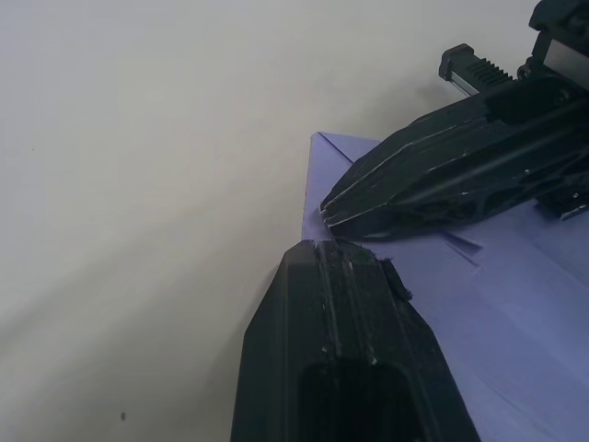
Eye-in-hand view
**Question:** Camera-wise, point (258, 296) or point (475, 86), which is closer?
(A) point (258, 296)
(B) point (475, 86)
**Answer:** A

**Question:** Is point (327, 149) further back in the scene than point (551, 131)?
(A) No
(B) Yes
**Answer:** B

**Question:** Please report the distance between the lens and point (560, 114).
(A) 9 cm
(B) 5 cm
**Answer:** A

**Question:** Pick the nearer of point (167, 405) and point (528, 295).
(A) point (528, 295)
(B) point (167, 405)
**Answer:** B

